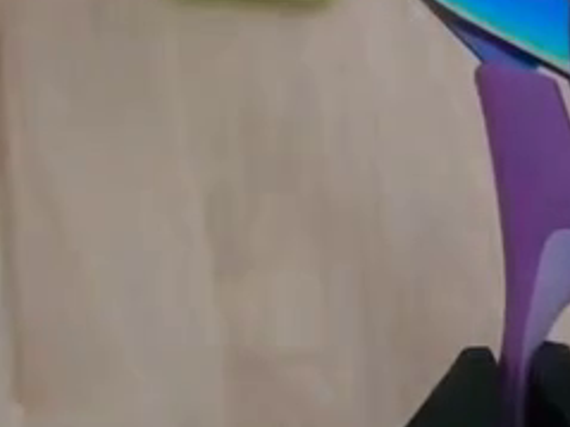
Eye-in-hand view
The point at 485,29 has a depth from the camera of 118 millimetres.
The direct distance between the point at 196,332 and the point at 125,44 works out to 84 millimetres.
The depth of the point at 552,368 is 91 millimetres.
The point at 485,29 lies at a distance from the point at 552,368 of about 54 millimetres.
